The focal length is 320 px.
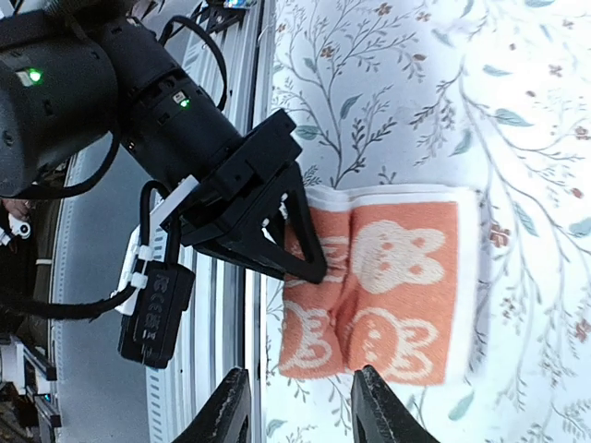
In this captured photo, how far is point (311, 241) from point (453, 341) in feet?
0.36

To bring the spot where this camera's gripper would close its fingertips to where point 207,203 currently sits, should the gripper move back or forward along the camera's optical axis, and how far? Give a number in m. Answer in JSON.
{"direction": "forward", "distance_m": 0.059}

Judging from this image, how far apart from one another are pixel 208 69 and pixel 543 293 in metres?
0.44

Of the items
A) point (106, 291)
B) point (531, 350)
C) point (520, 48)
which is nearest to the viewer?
point (531, 350)

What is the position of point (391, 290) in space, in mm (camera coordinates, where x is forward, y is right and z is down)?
(193, 61, 46)

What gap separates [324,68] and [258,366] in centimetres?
28.2

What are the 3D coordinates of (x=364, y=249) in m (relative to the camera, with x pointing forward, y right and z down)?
(0.211, 0.046, 0.021)

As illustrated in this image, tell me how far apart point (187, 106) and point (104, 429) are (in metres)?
0.49

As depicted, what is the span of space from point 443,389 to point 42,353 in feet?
2.79

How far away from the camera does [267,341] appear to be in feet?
0.81

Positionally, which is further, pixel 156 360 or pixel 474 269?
pixel 474 269

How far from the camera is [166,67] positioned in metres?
0.14

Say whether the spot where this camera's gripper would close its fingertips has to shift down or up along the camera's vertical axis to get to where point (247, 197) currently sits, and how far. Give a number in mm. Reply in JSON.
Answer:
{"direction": "up", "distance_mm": 64}

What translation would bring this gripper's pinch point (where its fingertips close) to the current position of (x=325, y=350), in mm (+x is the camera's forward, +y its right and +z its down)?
(104, 18, 35)

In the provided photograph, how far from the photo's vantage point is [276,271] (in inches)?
7.96

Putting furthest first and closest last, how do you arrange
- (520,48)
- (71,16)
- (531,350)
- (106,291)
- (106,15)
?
(106,291) → (520,48) → (531,350) → (106,15) → (71,16)

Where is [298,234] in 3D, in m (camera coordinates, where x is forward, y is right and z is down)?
(0.204, 0.001, 0.010)

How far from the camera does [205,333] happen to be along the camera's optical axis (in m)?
0.28

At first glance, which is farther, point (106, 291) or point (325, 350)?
point (106, 291)

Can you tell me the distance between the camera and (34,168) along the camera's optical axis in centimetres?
8.7

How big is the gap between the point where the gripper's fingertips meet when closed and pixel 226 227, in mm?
87

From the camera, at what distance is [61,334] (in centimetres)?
47.4

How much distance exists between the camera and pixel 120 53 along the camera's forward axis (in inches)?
4.99

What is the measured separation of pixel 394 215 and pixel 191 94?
5.78 inches

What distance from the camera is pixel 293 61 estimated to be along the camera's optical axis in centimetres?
30.8

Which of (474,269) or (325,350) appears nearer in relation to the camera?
(474,269)

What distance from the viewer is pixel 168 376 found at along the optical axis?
293mm
